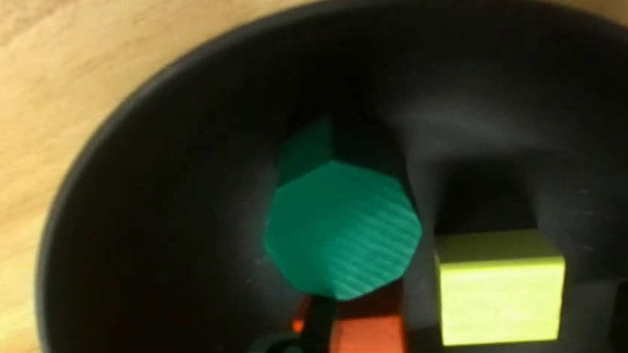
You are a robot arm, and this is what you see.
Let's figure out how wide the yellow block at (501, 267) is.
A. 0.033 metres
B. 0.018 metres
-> A
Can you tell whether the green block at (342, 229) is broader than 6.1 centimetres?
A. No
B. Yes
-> A
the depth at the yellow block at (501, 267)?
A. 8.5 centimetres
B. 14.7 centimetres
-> B
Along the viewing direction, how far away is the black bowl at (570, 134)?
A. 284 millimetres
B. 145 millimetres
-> B
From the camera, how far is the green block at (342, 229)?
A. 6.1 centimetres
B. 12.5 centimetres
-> B
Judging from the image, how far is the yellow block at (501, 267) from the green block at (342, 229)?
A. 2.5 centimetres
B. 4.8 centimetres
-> B
